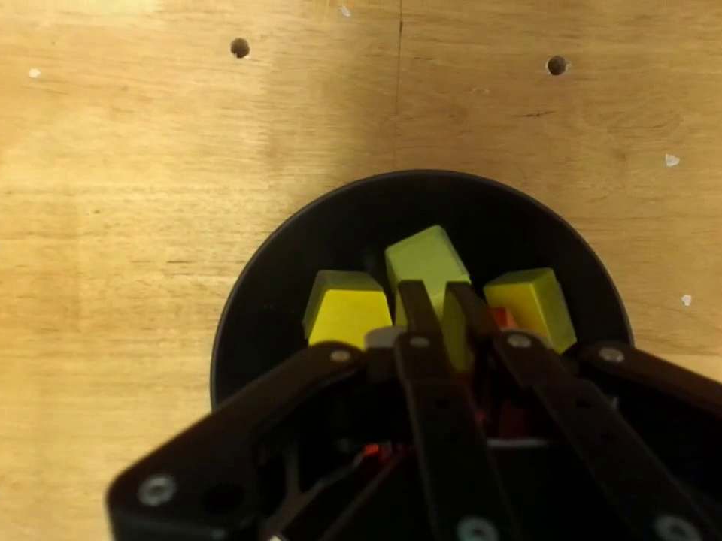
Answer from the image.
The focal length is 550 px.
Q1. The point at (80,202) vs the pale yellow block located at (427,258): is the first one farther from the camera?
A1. yes

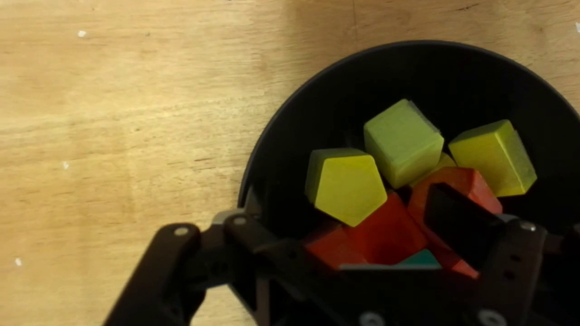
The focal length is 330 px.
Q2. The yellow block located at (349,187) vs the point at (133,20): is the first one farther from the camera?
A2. no

